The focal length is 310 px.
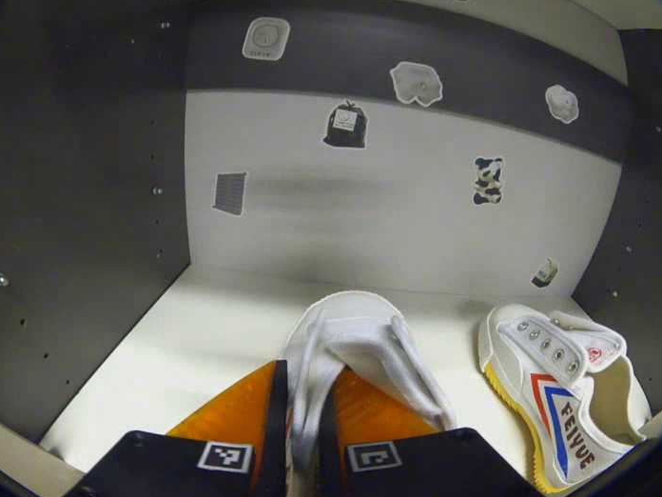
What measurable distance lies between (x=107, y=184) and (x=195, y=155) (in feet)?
0.344

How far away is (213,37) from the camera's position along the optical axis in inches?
6.95

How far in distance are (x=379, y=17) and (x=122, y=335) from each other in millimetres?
347

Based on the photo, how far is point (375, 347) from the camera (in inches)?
4.55

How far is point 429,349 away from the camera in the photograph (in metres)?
0.233

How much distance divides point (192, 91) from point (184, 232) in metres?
0.158

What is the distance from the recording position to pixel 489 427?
0.149 meters

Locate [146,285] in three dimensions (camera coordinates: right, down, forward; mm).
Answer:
(-155, 39, 224)

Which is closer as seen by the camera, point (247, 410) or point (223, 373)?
point (247, 410)

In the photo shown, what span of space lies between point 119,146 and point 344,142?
0.172 m

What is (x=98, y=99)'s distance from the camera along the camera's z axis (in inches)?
4.64

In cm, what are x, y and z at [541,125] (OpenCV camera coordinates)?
(20.1, -12.2, 21.1)

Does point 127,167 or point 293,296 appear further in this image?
point 293,296

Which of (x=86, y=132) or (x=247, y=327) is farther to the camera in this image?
(x=247, y=327)

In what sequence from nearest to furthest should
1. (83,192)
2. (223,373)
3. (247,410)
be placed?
(247,410), (83,192), (223,373)

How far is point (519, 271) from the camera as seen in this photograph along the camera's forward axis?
1.015ft

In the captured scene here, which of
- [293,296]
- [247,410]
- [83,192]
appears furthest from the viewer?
[293,296]

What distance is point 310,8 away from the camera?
164 millimetres

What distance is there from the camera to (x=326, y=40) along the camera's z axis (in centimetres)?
18.2

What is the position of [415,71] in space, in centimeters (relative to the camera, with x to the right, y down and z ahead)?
(7.1, -15.4, 19.5)

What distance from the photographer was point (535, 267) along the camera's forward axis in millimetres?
305

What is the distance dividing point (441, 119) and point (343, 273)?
19.3cm

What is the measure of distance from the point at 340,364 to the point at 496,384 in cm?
14.3
